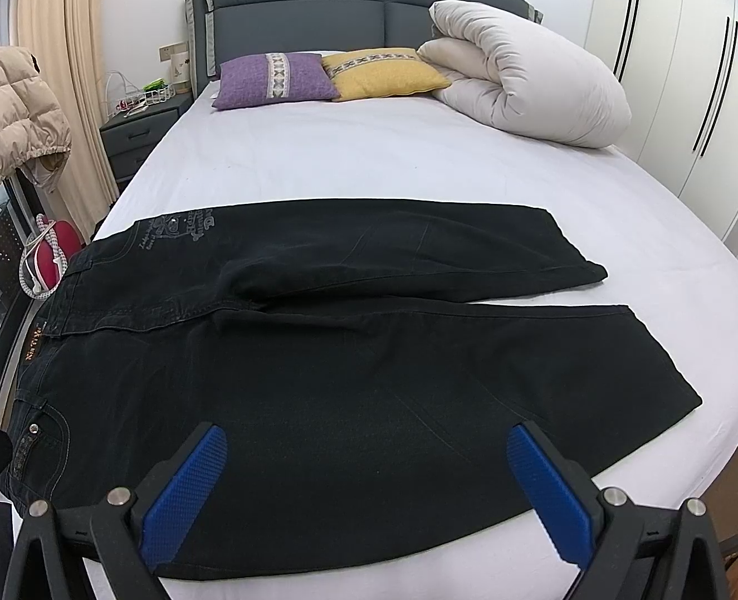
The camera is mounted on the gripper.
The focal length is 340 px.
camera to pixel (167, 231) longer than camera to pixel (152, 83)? no
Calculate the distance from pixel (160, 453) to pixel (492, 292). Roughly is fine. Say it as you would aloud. thirty-eight centimetres
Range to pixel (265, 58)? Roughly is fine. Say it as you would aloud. ninety-nine centimetres
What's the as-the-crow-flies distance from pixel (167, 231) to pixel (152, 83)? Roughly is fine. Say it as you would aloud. one hundred sixty-four centimetres
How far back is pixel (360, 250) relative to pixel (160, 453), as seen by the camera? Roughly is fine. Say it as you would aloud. nineteen centimetres
